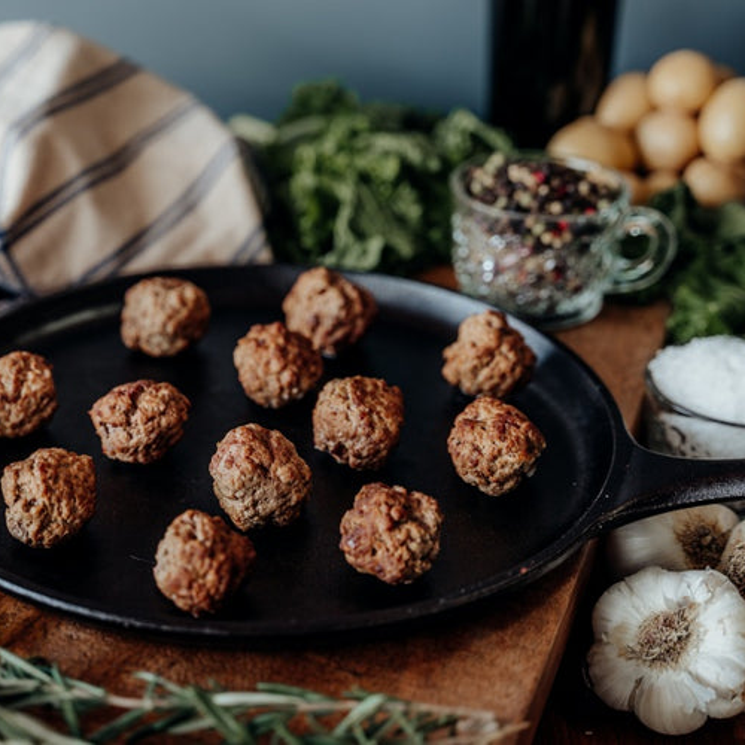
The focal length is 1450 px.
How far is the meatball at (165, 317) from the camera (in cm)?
61.7
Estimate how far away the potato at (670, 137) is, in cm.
75.2
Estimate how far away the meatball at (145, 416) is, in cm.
54.9
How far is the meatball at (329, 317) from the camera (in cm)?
61.6
